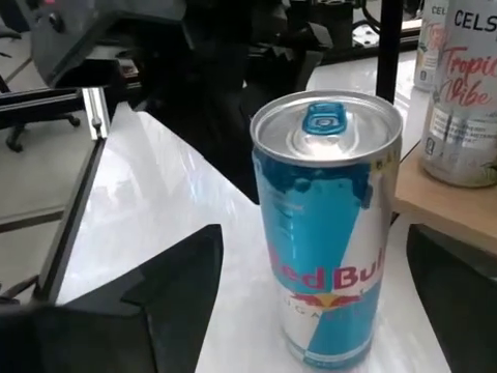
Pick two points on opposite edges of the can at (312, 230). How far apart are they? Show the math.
Physical size ≈ 4.5 cm
Edges: (265, 230), (387, 230)
Apparent size = 387 - 265 = 122 px
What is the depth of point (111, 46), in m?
0.123
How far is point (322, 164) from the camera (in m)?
0.097
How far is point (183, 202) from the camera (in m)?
0.305
